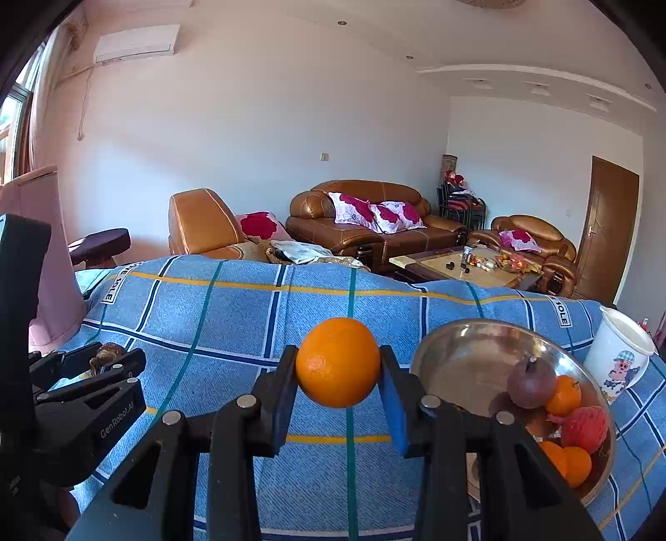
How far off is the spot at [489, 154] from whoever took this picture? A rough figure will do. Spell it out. three hundred twenty-one centimetres
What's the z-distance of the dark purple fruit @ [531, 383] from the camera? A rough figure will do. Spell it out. sixteen centimetres
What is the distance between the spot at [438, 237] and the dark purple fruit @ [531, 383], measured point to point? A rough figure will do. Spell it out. two hundred eighty-one centimetres
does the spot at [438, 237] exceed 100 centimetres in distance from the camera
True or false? true
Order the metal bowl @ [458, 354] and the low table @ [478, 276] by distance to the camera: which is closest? the metal bowl
